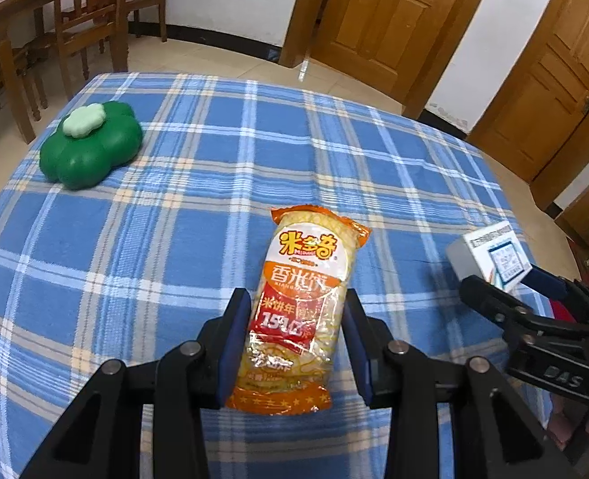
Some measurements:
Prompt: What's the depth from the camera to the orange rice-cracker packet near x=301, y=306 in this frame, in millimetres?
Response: That's 106 millimetres.

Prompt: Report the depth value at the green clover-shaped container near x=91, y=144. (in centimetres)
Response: About 15.2 centimetres from the camera.

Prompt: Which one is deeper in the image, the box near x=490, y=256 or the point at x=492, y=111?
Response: Probably the point at x=492, y=111.

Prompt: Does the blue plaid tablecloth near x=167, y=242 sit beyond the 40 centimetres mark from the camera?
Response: No

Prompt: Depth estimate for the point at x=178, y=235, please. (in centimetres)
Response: 16.2 centimetres or so.

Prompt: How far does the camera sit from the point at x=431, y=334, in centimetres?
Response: Close to 16.4 centimetres.

